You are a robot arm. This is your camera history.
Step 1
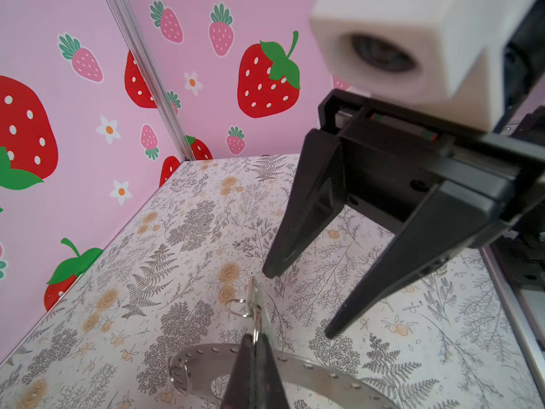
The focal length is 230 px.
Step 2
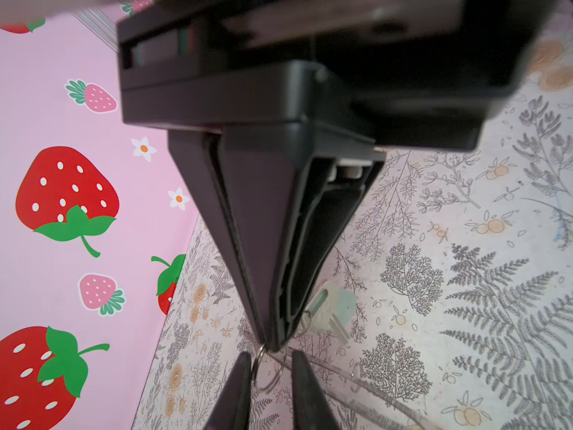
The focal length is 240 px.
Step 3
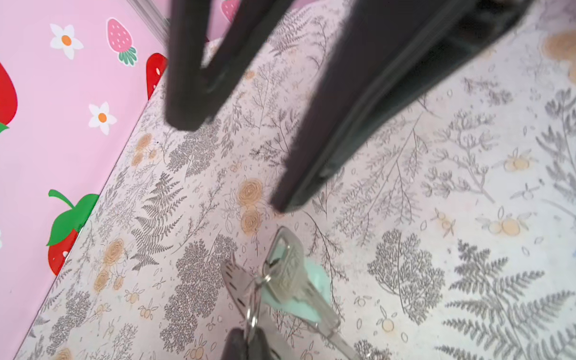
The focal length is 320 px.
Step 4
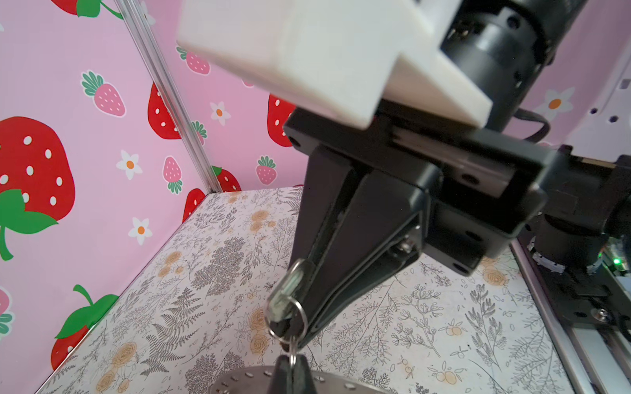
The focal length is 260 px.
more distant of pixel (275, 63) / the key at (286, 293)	The key at (286, 293)
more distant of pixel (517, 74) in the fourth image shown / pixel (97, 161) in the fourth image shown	Pixel (97, 161) in the fourth image shown
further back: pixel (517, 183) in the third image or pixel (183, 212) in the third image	Pixel (183, 212) in the third image
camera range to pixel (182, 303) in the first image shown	36.8 centimeters
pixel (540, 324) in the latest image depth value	33.1 centimeters
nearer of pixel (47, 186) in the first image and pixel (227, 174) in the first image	Pixel (47, 186) in the first image
